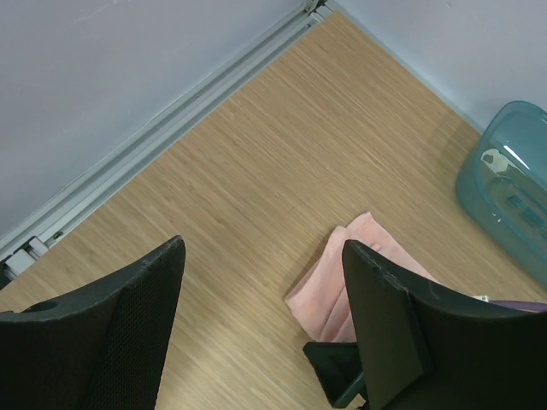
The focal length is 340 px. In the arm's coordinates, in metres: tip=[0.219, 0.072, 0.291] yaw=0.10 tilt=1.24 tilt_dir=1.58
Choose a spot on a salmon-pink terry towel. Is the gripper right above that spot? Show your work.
Salmon-pink terry towel: pixel (318, 302)
Going straight down, the gripper lands at: (211, 301)
Gap right in the image ≈ 0.137 m
Gap up in the image ≈ 0.000 m
Image right, in the arm's axes = (cos(yaw), sin(yaw)) = (cos(0.10), sin(0.10)) = (0.995, 0.100)
Image up, in the arm's axes = (-sin(yaw), cos(yaw)) = (-0.100, 0.995)
Move = gap right · image right + gap up · image up = 0.137 · (0.995, 0.100) + 0.000 · (-0.100, 0.995) = (0.136, 0.014) m
Goal = tip + move = (0.219, 0.072) + (0.136, 0.014) = (0.355, 0.086) m
Length of the move = √(0.136² + 0.014²) = 0.137 m
Lined up (within 0.02 m)? 0.137 ≥ 0.02, so no
